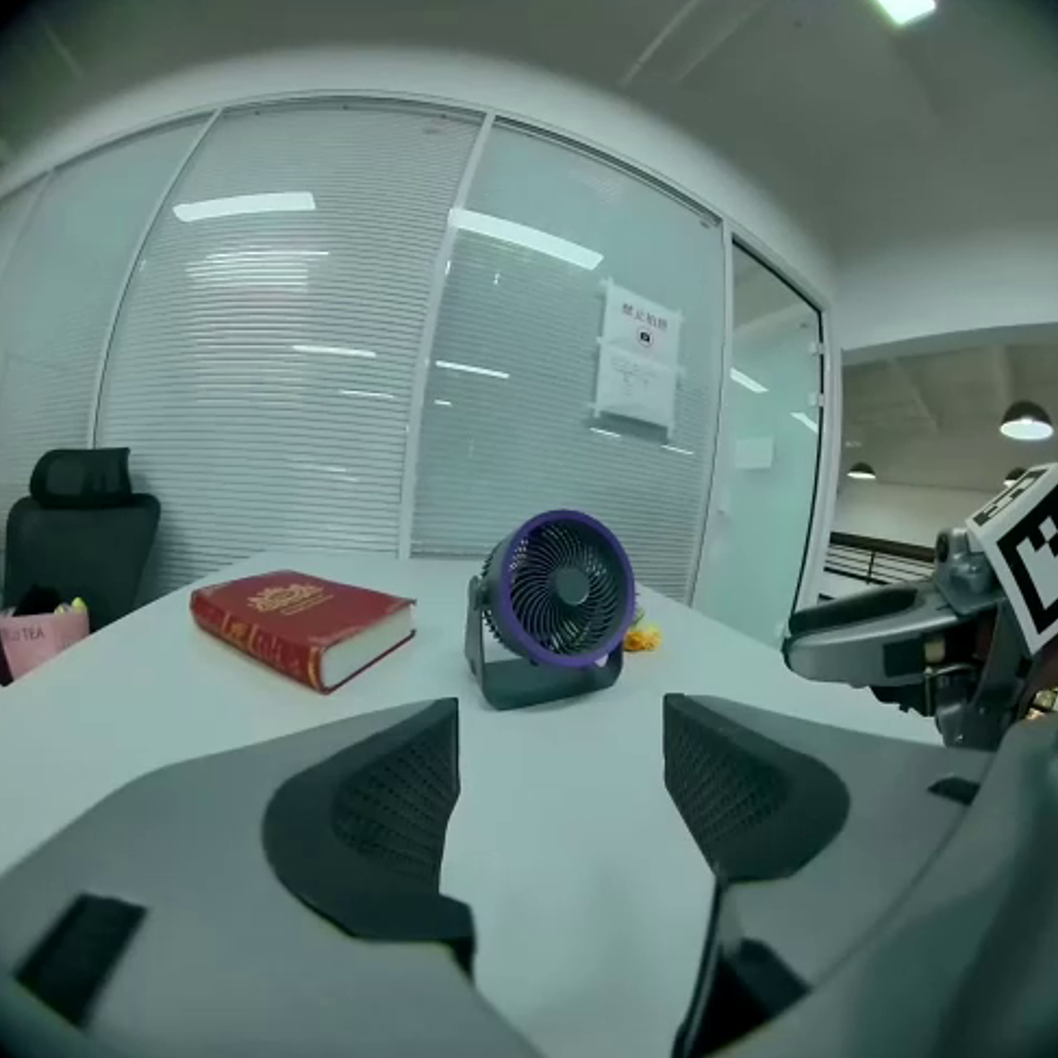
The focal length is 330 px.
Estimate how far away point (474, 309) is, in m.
0.836
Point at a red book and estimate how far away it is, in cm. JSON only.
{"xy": [309, 628], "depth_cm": 29.5}
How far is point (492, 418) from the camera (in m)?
0.917
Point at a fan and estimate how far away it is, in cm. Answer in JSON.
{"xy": [555, 589], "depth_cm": 30.9}
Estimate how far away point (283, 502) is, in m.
0.725
